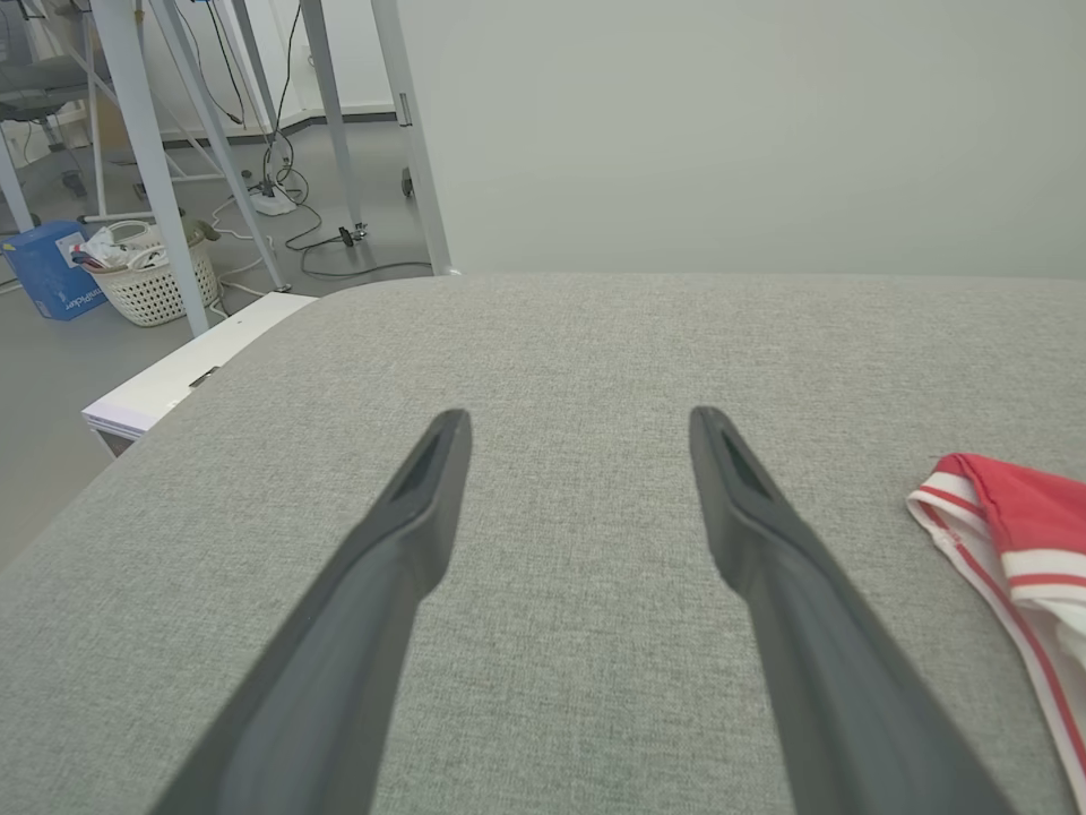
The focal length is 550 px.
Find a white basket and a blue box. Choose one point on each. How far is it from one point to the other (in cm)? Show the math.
White basket: at (137, 286), depth ≈ 122.1 cm
Blue box: at (62, 290), depth ≈ 132.6 cm
Offset in the image plane ≈ 28.0 cm
Depth offset = 132.6 − 122.1 = 10.5 cm
Distance = √(offset in the image plane² + depth offset²) = √(28.0² + 10.5²) = 29.9 cm
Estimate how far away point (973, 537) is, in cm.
19.8
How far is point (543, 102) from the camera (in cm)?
58.7
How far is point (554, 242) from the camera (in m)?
0.686
